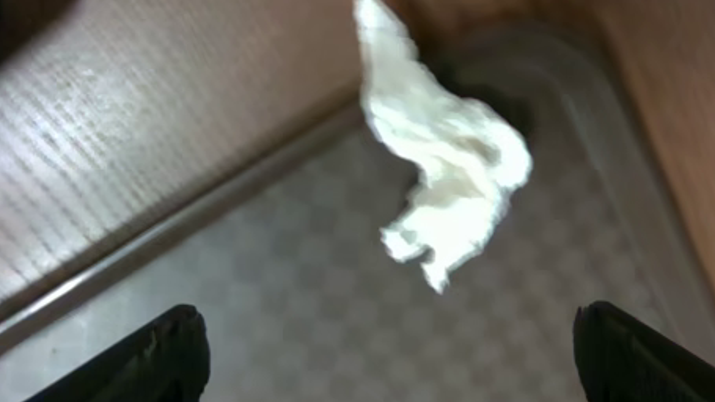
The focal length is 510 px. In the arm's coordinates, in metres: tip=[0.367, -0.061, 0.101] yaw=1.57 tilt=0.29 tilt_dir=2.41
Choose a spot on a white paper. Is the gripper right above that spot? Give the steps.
White paper: at (440, 129)
Spot straight below the gripper: (330, 172)
Offset right in the image ≈ 0.036 m
Offset up in the image ≈ 0.021 m
Image right, in the arm's axes = (cos(yaw), sin(yaw)) = (cos(1.57), sin(1.57)) = (0.001, 1.000)
Image up, in the arm's axes = (-sin(yaw), cos(yaw)) = (-1.000, 0.001)
Move = offset right × image right + offset up × image up = 0.036 × (0.001, 1.000) + 0.021 × (-1.000, 0.001) = (-0.021, 0.036) m
Goal = tip + move = (0.367, -0.061) + (-0.021, 0.036) = (0.346, -0.025) m
Distance to move = √((-0.021)² + 0.036²) = 0.042 m
Lined up (within 0.02 m)? 0.042 ≥ 0.02, so no
